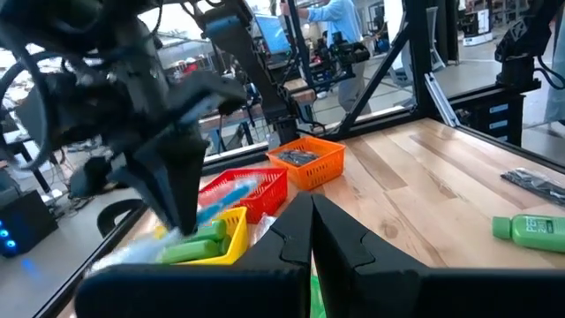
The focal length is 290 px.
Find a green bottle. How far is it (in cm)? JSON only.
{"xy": [536, 230], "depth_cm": 27.8}
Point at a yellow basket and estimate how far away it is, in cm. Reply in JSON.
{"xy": [234, 215], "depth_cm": 42.2}
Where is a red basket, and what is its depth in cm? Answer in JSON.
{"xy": [263, 201], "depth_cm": 46.6}
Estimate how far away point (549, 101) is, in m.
2.19
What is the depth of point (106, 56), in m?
0.23
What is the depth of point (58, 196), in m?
3.36
